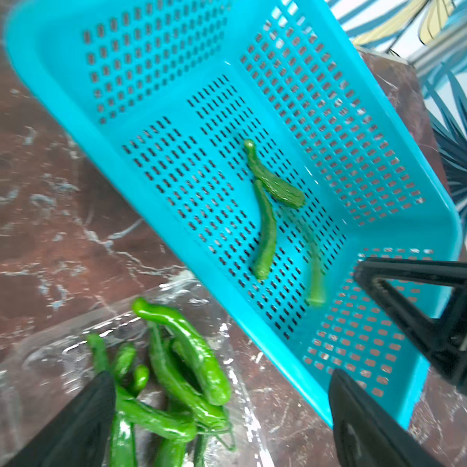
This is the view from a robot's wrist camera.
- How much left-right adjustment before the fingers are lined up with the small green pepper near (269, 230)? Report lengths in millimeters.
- 54 mm right
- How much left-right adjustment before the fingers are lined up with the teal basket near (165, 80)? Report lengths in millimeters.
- 54 mm left
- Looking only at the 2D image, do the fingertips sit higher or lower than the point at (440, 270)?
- lower
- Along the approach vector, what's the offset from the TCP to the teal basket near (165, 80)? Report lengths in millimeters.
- 231 mm
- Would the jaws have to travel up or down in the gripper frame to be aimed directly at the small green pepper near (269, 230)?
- down
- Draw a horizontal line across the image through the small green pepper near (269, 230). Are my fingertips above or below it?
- below
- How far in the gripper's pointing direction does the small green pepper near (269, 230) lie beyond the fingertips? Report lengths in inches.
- 7.6 in
